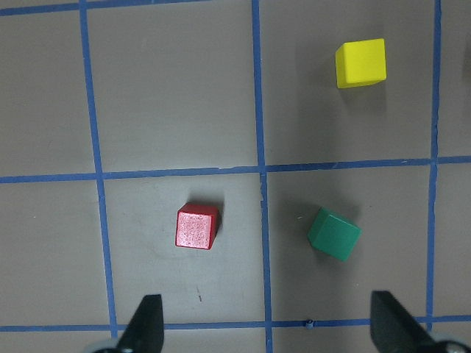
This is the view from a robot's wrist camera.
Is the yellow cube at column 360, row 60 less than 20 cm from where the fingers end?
No
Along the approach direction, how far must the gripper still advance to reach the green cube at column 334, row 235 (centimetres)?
28.7
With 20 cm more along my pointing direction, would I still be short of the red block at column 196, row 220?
Yes
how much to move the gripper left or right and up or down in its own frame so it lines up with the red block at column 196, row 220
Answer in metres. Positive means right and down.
[-0.069, 0.033]
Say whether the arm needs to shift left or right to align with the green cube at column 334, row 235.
right
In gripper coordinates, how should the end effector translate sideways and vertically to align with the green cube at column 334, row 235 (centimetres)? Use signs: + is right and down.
[11.3, 5.2]
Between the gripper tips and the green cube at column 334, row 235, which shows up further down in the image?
The gripper tips
